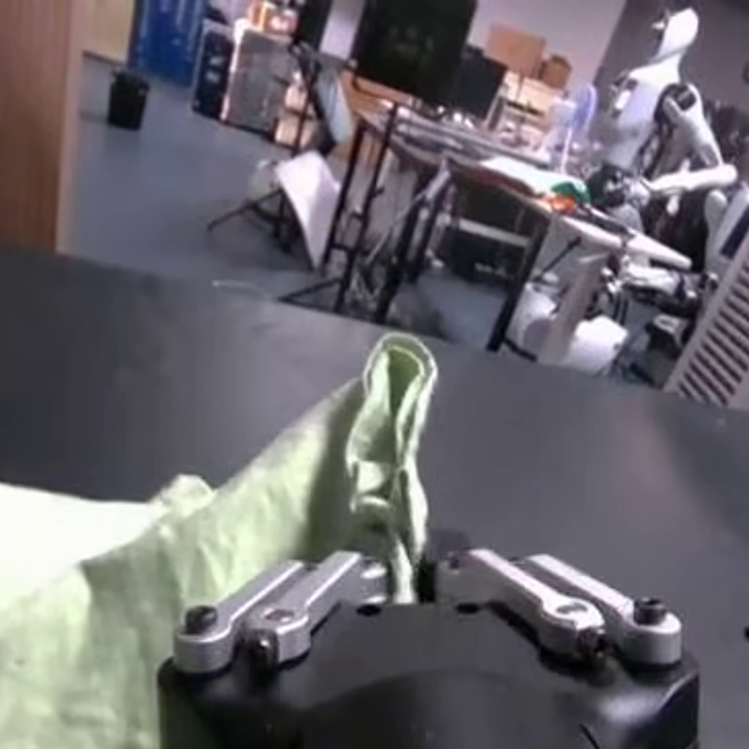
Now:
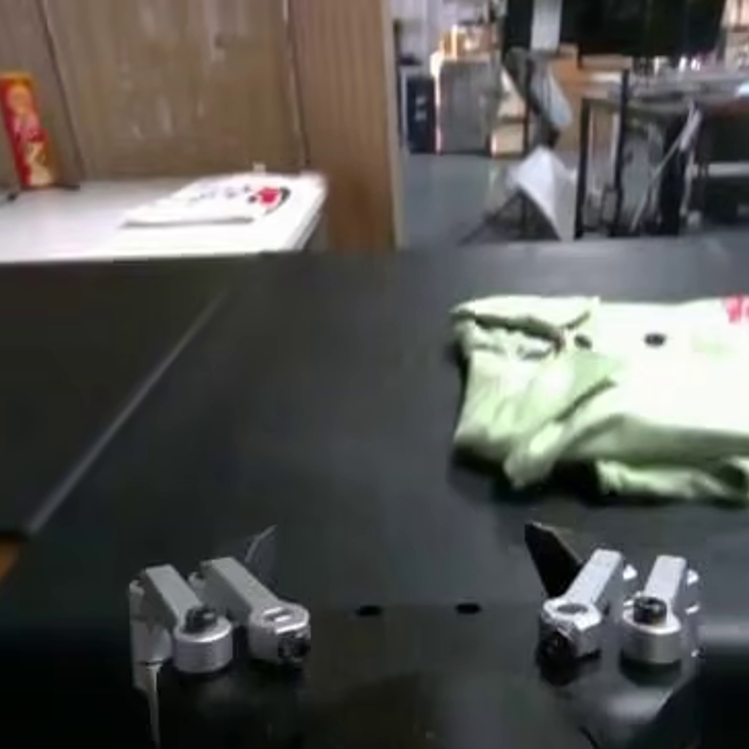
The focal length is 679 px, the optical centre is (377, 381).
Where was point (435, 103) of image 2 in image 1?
[229, 70]
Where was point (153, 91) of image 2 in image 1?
out of view
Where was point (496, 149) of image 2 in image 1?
[280, 137]
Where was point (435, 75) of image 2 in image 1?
[236, 41]
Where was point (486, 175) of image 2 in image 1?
[257, 161]
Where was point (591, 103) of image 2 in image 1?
[366, 125]
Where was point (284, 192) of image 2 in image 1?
out of view
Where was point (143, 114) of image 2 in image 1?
out of view
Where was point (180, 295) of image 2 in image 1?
out of view
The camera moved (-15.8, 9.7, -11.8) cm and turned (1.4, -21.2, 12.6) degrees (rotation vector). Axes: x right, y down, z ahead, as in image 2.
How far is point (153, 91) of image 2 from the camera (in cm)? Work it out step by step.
Same point in image 1: out of view, so can't triangulate
Depth: about 143.0 cm
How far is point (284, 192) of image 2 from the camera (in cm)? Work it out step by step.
Same point in image 1: out of view, so can't triangulate
Depth: about 107.5 cm
